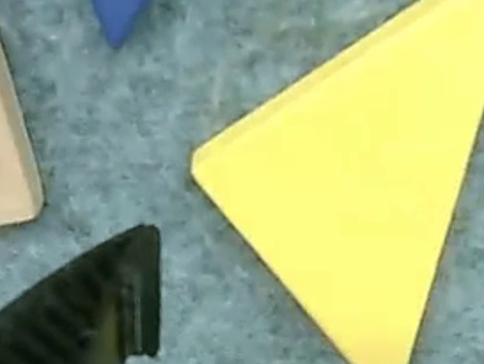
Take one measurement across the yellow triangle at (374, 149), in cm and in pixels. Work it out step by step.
Real span ≈ 4.0 cm
Endpoints: (251, 112), (465, 177)
Apparent span = √((465 − 251)² + (177 − 112)²) = 224 px
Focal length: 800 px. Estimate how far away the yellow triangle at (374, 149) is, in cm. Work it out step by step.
Distance from the camera = focal length × real span ÷ apparent span = 800 × 4.0 ÷ 224 = 14.3 cm
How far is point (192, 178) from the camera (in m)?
0.155
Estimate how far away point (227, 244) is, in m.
0.160
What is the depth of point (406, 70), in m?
0.138
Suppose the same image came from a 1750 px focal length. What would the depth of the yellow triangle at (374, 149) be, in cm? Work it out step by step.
Distance from the camera = focal length × real span ÷ apparent span = 1750 × 4.0 ÷ 224 = 31.2 cm
